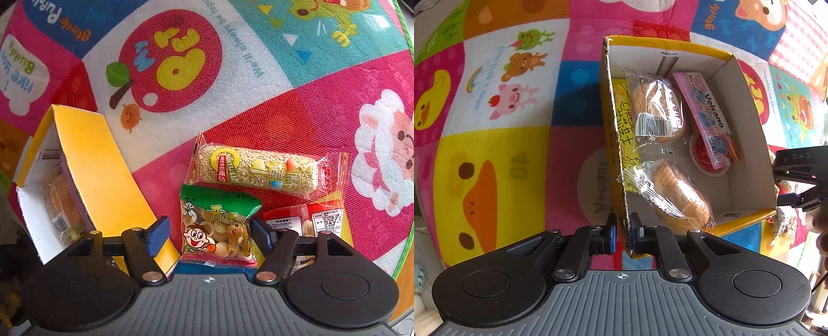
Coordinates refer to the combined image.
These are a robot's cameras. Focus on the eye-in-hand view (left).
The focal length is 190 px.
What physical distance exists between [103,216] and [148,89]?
0.13 meters

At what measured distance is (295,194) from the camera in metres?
0.14

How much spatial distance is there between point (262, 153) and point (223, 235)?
0.07 meters

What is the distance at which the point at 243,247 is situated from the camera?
0.493ft

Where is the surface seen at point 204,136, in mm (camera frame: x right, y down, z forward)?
(-4, -34, 165)

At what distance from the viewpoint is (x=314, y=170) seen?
0.414 ft

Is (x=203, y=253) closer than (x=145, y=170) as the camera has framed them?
Yes

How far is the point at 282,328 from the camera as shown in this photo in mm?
34

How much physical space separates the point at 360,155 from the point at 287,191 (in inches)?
3.09

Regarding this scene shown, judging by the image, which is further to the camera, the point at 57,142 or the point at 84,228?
the point at 84,228

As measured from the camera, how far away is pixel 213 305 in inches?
1.77

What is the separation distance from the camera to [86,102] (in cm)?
20.6

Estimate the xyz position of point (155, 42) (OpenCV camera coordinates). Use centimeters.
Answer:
(-6.0, -14.8, 16.9)

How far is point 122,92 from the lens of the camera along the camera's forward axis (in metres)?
0.19

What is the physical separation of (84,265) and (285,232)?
9.1 cm

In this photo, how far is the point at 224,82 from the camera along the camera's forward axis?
0.16m
